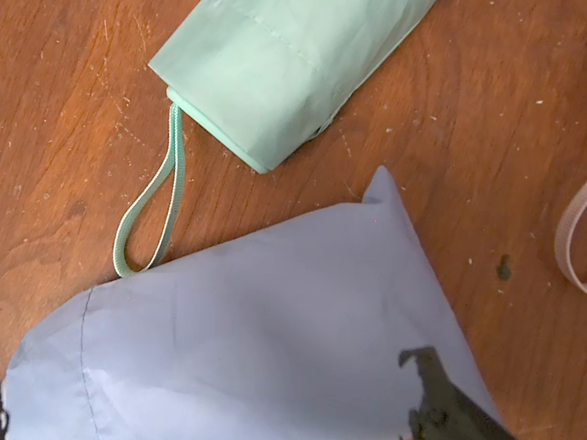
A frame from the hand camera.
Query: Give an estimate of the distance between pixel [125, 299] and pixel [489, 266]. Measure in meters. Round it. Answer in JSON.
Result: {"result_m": 0.14}
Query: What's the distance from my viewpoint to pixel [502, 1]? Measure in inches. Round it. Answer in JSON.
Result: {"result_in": 7}
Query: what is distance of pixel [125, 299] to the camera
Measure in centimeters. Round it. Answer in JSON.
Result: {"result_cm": 16}
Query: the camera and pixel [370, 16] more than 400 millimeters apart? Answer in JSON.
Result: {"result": false}
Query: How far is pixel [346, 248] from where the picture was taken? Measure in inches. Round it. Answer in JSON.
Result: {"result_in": 6}
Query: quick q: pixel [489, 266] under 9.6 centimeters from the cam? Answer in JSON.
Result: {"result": false}
